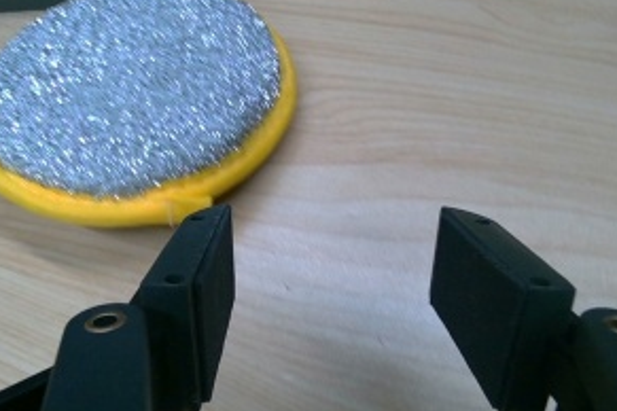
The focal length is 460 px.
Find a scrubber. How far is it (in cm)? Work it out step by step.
Location: (128, 104)
Endpoints: (3, 194), (259, 17)
Size in pixels = √((259 − 3)² + (194 − 17)²) = 311 px
Actual size ≈ 11.2 cm
Depth = focal length × actual size / size in pixels = 460 × 11.2 / 311 = 16.6 cm
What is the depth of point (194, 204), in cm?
14.5
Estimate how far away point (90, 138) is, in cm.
14.9
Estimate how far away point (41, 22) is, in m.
0.178
